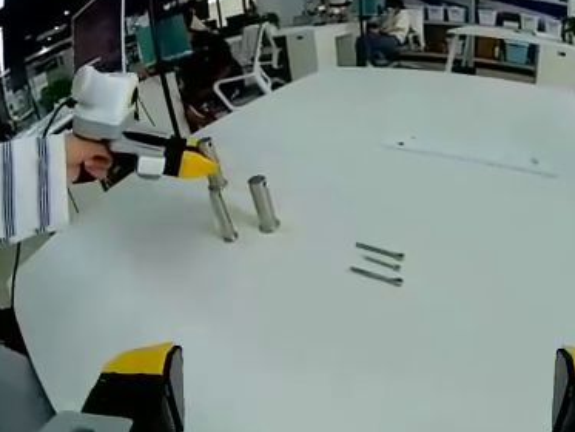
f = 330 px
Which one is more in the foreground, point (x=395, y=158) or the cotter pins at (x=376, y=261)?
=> The cotter pins at (x=376, y=261).
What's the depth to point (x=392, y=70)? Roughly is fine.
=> 97 cm.
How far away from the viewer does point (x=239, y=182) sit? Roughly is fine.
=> 49 cm.
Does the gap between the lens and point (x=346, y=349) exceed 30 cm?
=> No.
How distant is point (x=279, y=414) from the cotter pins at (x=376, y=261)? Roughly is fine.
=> 17 cm.
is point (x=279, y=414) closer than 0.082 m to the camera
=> No.
